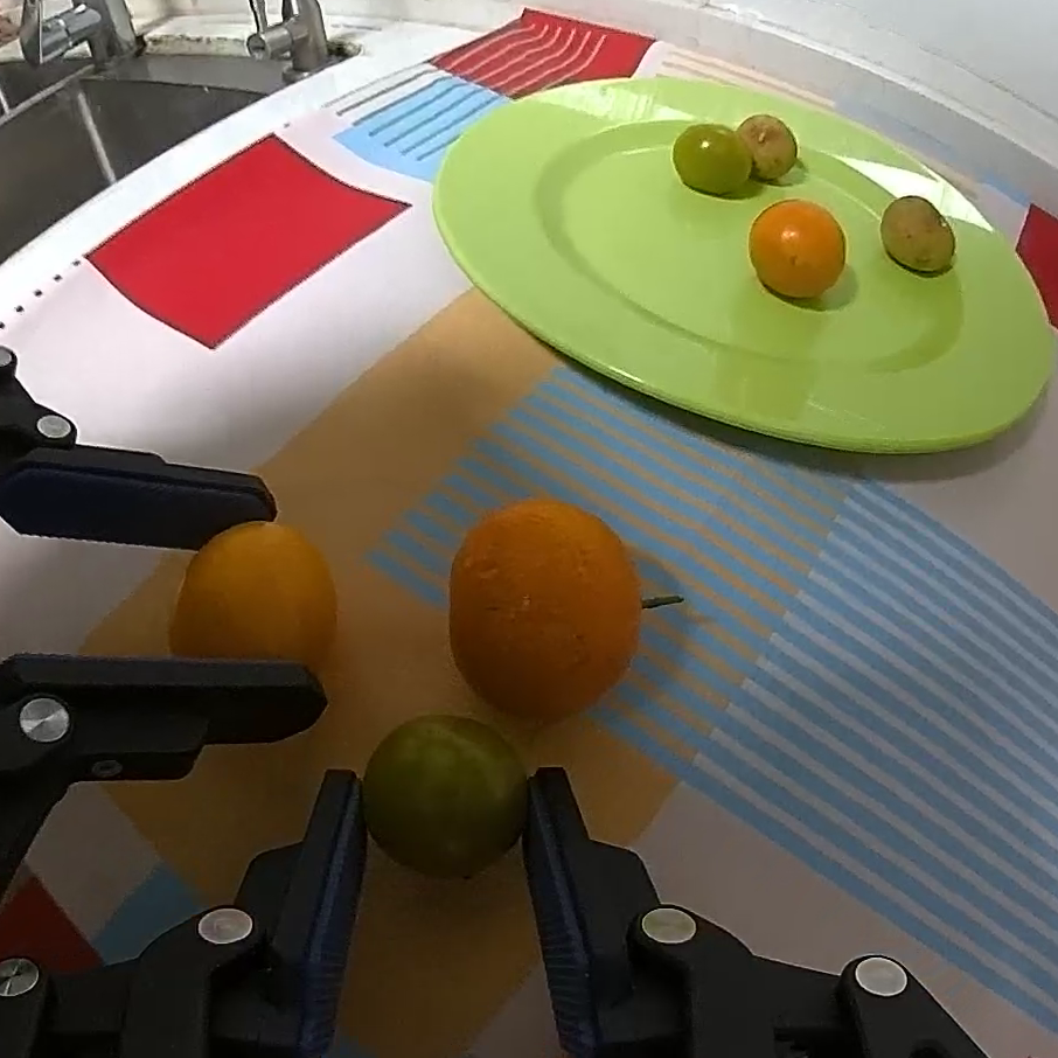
The horizontal direction the yellow-orange fruit seen at (258, 601) must move in the image to reach the light green plate seen at (551, 263) is right.
depth from camera, the light green plate seen at (551, 263) vs the yellow-orange fruit seen at (258, 601): farther
Taking the large orange seen at (540, 607) as reference, the yellow-orange fruit seen at (258, 601) appears on the left side in the photo.
the depth move for the green fruit seen at (444, 794) to reach the light green plate seen at (551, 263), relative to the camera, is farther
